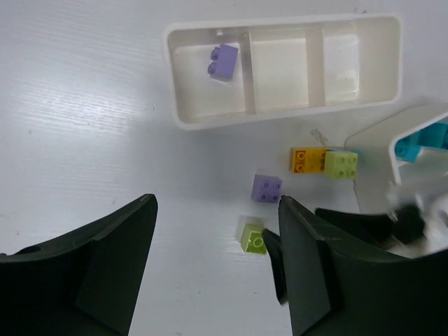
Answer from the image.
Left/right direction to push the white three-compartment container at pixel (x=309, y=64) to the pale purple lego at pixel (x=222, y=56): left.
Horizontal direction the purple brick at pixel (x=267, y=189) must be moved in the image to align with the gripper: left.
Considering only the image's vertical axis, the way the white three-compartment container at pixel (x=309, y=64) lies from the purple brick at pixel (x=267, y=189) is up.
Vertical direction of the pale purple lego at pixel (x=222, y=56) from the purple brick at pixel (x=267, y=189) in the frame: up
